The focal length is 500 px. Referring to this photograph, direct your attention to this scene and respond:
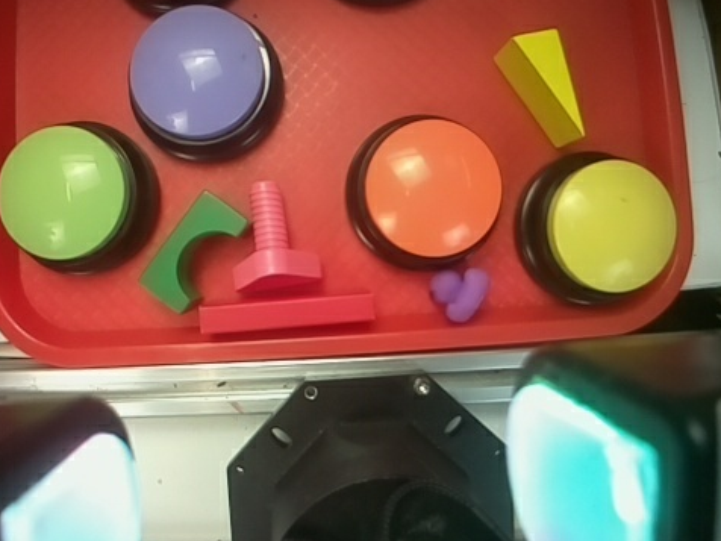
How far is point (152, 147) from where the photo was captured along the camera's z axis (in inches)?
10.98

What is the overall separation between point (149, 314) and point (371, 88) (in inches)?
7.24

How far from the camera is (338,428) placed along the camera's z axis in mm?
255

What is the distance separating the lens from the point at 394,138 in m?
0.261

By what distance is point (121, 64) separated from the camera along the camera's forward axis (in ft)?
0.910

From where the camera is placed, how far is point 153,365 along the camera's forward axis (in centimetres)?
27.9

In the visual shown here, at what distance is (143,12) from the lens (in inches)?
10.92

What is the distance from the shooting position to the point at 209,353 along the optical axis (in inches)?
10.70

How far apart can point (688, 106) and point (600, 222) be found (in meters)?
0.124

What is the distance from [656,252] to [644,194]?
3.1 centimetres

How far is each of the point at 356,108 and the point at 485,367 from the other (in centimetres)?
16.8

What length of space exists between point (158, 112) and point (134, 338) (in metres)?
0.125

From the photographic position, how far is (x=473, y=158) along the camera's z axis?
0.860 ft

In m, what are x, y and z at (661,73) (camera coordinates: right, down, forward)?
(0.181, -0.118, 0.294)

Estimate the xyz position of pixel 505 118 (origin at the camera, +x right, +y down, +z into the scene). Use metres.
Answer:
(0.086, -0.090, 0.297)

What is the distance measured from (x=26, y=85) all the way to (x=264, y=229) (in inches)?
6.75

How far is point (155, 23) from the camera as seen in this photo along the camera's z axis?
252 millimetres

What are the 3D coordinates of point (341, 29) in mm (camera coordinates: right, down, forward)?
(-11, -143, 288)
